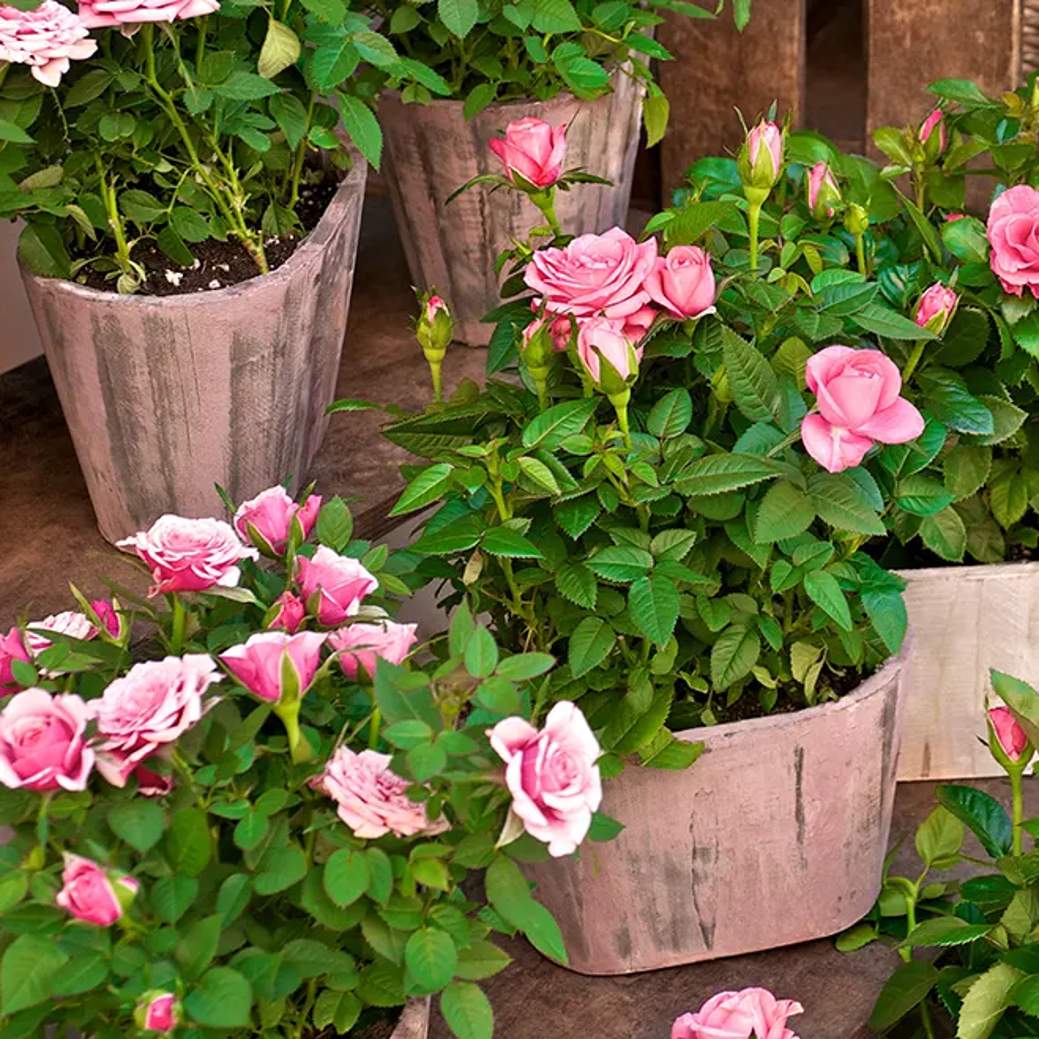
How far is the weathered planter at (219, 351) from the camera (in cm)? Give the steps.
Opposite edges: (28, 303), (366, 190)
Real span ≈ 16.8 cm
Span in pixels = √((366 - 28)² + (303 - 190)²) = 356 px
Focal length ≈ 5330 px
Distance from the camera = focal length · real span / span in pixels = 5330 · 16.8 / 356 = 251.5 cm
